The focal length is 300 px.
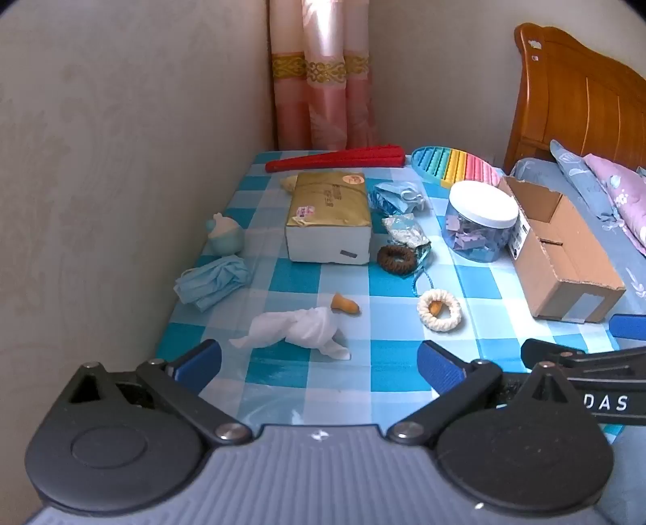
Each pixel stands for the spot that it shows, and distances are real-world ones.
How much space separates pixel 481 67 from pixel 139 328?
4.587 ft

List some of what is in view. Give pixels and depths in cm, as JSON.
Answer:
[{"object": "gold tissue pack", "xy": [329, 214], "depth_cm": 33.1}, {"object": "small pouch", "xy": [406, 230], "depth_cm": 37.1}, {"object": "blue face mask", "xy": [214, 283], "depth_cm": 31.4}, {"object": "brown scrunchie", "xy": [398, 261], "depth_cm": 36.1}, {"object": "red folded fan", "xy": [335, 160], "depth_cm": 55.5}, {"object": "cream scrunchie", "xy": [439, 311], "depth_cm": 29.9}]

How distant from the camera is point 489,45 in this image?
82.5 cm

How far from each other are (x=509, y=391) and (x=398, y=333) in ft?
0.692

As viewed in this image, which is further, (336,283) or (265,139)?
(265,139)

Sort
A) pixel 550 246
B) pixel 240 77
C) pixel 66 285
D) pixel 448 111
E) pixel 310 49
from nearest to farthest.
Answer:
1. pixel 66 285
2. pixel 550 246
3. pixel 240 77
4. pixel 310 49
5. pixel 448 111

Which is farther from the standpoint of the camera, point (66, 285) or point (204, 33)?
point (204, 33)

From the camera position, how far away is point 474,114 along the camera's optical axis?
1.060m

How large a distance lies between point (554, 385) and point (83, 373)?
150 mm

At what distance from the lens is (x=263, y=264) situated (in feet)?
1.200

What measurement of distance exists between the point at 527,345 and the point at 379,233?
0.307 m

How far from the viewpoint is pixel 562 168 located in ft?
2.815

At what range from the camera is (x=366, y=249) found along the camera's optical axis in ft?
1.121

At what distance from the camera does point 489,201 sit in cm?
34.1

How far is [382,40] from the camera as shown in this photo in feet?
2.972

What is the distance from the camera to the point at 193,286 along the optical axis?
0.976 ft

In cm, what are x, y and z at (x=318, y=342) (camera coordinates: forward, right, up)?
(25.8, -0.1, -6.2)

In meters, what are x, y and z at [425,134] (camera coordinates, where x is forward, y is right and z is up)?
(1.171, 0.462, 0.600)
